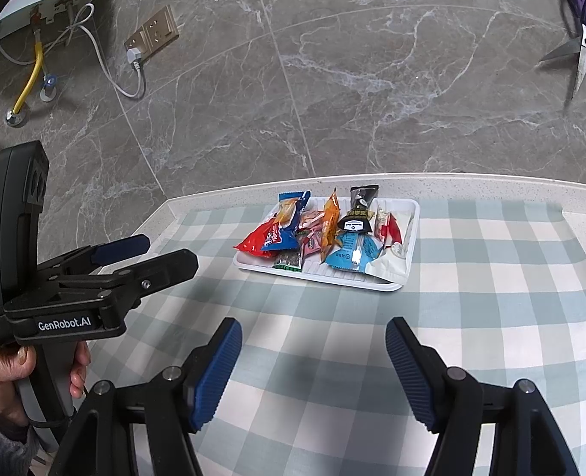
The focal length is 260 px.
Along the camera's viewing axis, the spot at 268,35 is 35 centimetres out.
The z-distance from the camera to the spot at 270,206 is 57 centimetres.
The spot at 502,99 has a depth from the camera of 27 centimetres.
